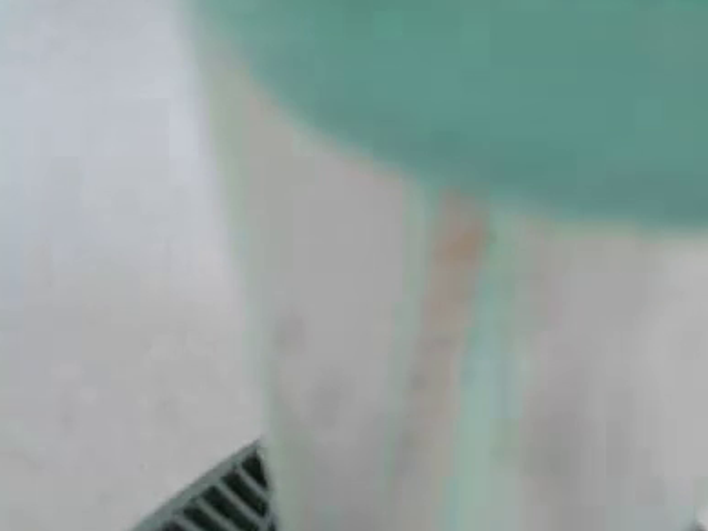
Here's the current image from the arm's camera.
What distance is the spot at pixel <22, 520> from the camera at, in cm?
Approximately 20.0 centimeters.
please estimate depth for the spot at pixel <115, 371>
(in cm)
Approximately 21.9 centimeters.
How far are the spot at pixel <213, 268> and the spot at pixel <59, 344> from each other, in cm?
Approximately 4.6 centimeters.
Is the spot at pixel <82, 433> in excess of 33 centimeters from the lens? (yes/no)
No.
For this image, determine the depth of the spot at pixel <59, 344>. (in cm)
Approximately 22.2 centimeters.
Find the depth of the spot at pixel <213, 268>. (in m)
Approximately 0.234 meters.
